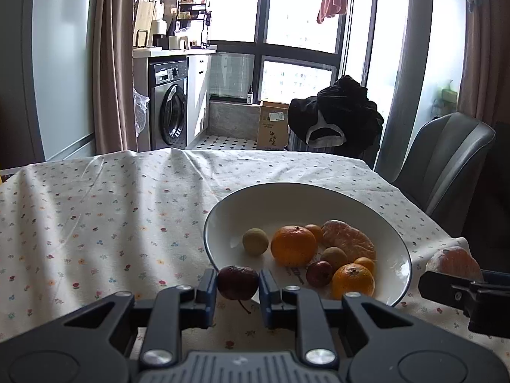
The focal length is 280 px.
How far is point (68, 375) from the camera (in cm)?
4.6
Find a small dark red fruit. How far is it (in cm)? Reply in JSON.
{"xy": [237, 283], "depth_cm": 13.0}
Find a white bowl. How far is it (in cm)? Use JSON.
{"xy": [268, 207], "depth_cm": 32.3}
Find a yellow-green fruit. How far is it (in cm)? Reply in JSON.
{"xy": [255, 241], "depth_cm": 26.8}
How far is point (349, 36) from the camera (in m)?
2.056
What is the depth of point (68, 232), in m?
0.284
